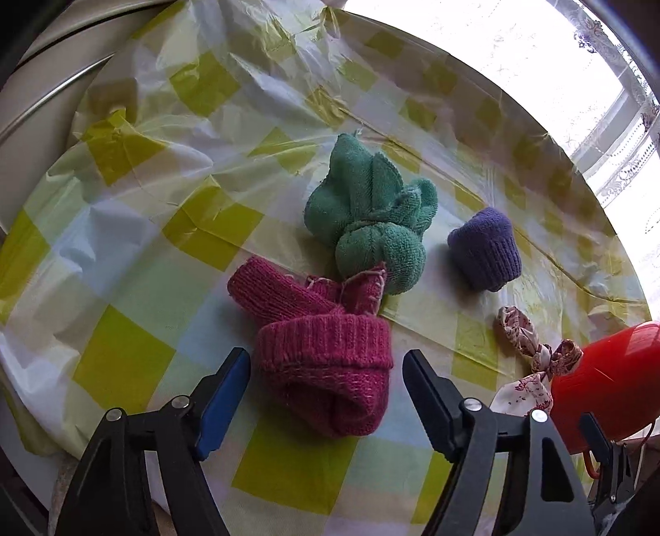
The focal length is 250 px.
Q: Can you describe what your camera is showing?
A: My two black gripper fingers are spread above a yellow-green checked plastic cover holding bundled magenta, green and purple fabric items, with a shiny red object at the right and a bright curtained window behind.
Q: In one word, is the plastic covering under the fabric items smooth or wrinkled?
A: Wrinkled
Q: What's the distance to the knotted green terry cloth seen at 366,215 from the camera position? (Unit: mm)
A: Looks like 145 millimetres.
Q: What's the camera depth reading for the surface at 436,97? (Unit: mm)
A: I'd estimate 308 millimetres.
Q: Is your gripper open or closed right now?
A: It is open
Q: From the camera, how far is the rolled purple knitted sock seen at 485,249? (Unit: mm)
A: Approximately 175 millimetres.
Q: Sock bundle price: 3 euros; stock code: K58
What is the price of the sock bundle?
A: 3 euros
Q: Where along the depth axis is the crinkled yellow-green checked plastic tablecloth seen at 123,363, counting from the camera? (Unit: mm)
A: 103 millimetres.
